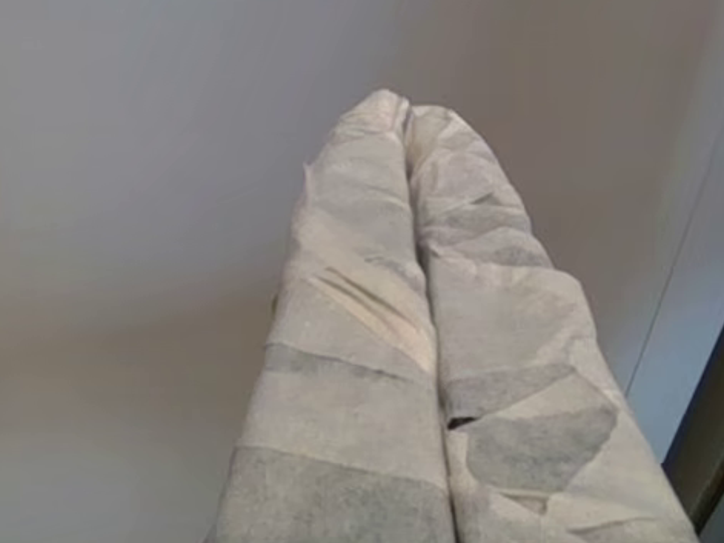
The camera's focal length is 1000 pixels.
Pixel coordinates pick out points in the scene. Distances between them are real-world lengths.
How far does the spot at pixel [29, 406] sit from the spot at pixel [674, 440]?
56.5 centimeters
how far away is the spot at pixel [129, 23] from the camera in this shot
37.3 centimeters
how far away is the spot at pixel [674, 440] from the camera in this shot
87.2 centimeters
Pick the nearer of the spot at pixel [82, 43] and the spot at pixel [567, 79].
the spot at pixel [82, 43]
